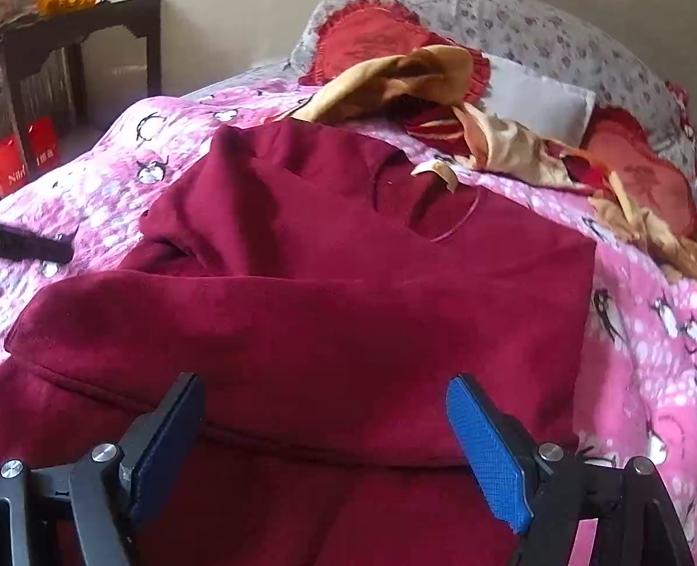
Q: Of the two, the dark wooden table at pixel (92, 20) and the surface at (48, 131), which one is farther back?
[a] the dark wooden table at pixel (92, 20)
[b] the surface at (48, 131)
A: b
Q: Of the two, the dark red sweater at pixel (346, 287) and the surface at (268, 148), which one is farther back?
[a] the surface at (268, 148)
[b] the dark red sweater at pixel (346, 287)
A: a
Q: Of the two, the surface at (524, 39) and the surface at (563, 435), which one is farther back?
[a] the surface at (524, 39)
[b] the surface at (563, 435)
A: a
